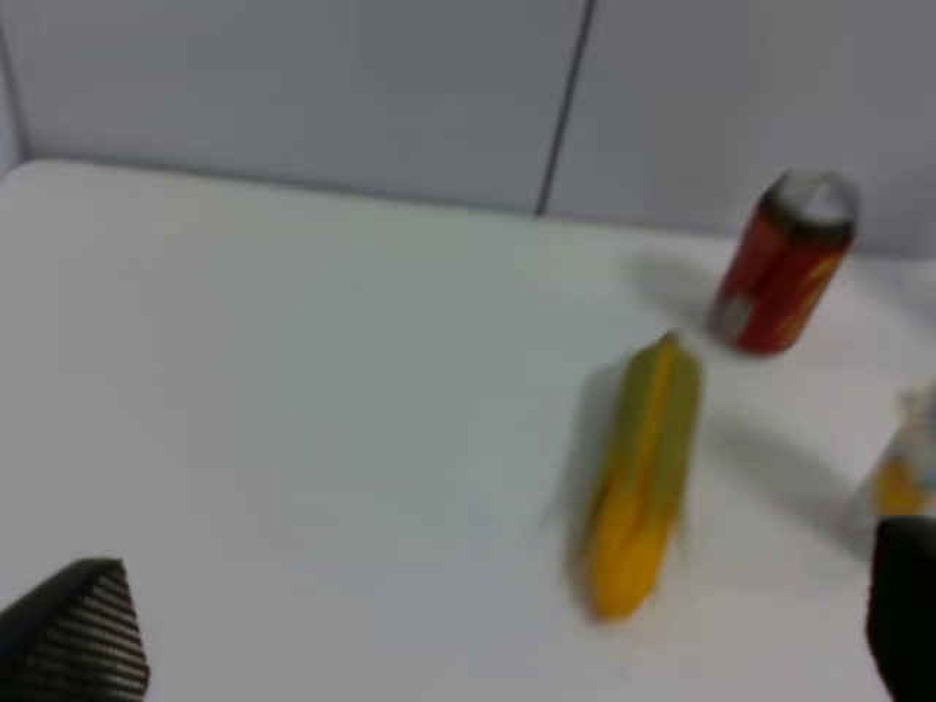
### check: width of the corn < 2.2 cm? Answer yes or no.
no

### I want to know how far the corn is from the camera. I need it in cm.
41.4 cm

